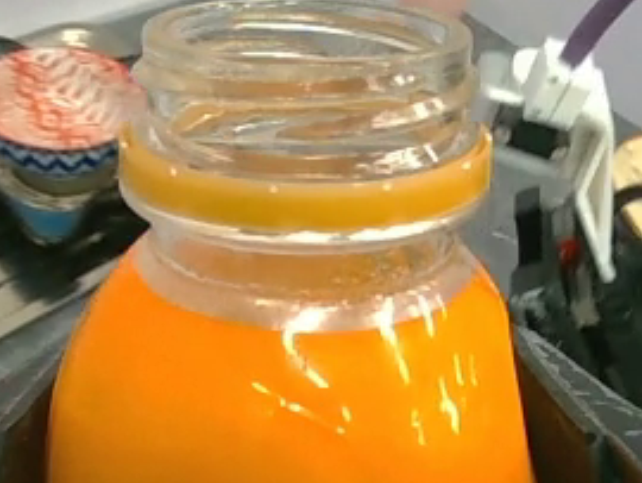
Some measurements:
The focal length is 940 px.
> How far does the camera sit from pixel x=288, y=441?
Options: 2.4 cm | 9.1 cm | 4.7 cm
9.1 cm
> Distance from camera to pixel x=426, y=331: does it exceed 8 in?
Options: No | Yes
No
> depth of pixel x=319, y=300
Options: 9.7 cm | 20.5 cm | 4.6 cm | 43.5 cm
9.7 cm
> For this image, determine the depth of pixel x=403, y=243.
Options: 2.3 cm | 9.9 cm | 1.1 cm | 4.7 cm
9.9 cm
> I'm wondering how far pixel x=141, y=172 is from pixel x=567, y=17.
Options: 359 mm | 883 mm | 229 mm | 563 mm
883 mm
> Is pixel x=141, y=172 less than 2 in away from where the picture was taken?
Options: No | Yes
No
